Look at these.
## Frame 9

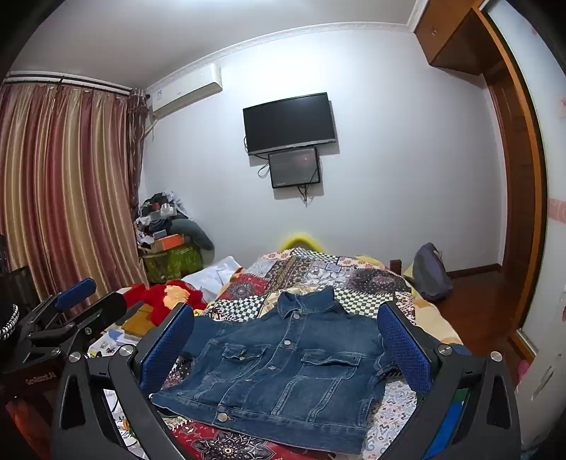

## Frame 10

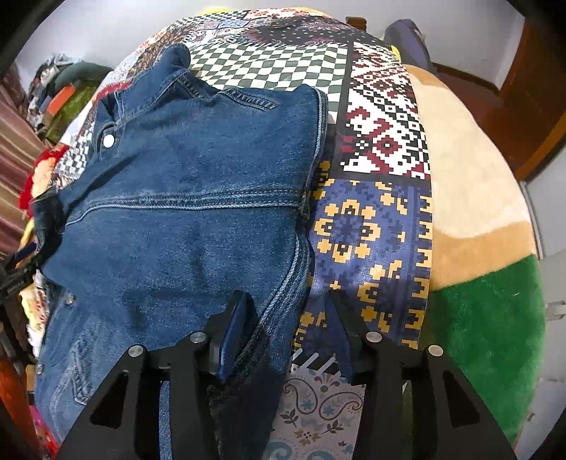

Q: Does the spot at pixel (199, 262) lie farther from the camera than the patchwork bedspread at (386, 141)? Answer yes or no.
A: No.
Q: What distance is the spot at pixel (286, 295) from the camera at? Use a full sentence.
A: The estimated depth of the spot at pixel (286, 295) from the camera is 0.12 m.
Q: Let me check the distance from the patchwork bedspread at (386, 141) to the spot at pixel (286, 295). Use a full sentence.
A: A string stretched from the patchwork bedspread at (386, 141) to the spot at pixel (286, 295) would measure 0.13 m.
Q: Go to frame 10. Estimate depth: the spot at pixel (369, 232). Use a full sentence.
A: Along the camera's viewing axis, the spot at pixel (369, 232) is 0.13 m out.
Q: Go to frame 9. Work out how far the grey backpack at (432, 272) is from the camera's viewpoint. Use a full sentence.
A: The camera sees the grey backpack at (432, 272) at a depth of 1.43 m.
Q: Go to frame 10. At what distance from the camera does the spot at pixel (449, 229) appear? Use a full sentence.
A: From the lens, the spot at pixel (449, 229) is about 0.11 m away.
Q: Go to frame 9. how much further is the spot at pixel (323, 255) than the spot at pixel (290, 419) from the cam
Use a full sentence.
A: Along the optical axis, the spot at pixel (323, 255) is offset behind the spot at pixel (290, 419) by 0.91 m.
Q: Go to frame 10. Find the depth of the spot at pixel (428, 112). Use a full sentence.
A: The distance from the camera to the spot at pixel (428, 112) is 0.14 m.
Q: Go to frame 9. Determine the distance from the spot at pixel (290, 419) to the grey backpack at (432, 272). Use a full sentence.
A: From the spot at pixel (290, 419) to the grey backpack at (432, 272) it is 1.66 m.
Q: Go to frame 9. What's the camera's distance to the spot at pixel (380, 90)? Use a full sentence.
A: The spot at pixel (380, 90) lies at roughly 1.40 m from the camera.
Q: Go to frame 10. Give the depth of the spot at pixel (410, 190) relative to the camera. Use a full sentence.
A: Judging by eye, the spot at pixel (410, 190) is 0.13 m from the camera.
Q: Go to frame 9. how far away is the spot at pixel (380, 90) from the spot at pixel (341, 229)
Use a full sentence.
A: The Euclidean distance from the spot at pixel (341, 229) to the spot at pixel (380, 90) measures 1.28 m.
